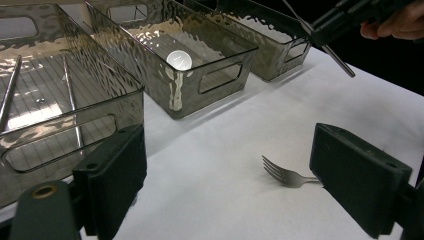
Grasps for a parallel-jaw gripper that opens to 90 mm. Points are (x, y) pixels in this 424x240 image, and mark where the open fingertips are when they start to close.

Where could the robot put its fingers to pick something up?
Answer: [[255, 149], [279, 188]]

